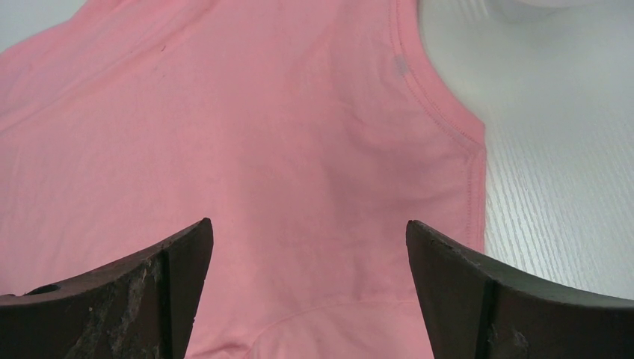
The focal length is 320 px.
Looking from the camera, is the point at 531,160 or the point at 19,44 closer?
the point at 531,160

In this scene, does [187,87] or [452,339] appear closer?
[452,339]

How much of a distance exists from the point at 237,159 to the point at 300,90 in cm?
8.6

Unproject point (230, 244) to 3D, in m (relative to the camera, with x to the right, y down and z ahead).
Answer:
(-0.080, 0.058, 0.299)

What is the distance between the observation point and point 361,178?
0.851ft

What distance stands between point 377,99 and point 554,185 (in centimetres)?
13.7

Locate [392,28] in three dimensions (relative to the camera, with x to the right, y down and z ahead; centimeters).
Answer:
(6.0, -12.1, 25.4)

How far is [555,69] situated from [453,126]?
0.07 meters

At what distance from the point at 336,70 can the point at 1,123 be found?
1.501 feet

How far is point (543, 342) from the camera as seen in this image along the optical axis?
61mm

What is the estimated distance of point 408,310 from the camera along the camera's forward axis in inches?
9.62

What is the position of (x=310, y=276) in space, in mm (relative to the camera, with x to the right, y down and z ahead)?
(-6, 79, 272)

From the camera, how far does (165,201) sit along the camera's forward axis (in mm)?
326

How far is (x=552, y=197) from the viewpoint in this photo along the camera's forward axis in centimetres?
21.5

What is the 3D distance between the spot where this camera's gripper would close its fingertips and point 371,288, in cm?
13.2

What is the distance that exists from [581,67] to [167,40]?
0.36 m

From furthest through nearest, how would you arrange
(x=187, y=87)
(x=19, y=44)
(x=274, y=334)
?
1. (x=19, y=44)
2. (x=187, y=87)
3. (x=274, y=334)

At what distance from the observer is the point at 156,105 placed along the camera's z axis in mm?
334

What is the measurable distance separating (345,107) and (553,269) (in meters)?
0.19

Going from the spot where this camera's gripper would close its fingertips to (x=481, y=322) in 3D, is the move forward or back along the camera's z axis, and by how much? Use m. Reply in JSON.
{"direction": "back", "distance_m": 0.066}

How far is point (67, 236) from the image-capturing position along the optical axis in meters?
0.37

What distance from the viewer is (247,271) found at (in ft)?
0.96

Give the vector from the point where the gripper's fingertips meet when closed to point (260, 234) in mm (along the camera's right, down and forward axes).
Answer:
(-47, 27, 140)

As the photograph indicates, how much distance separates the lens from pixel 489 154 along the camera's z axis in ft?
0.75

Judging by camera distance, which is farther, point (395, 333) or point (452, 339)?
point (395, 333)

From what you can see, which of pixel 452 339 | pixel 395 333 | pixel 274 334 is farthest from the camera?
pixel 274 334

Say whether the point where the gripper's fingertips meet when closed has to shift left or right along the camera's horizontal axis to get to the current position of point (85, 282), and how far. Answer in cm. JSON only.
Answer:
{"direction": "left", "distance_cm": 5.3}
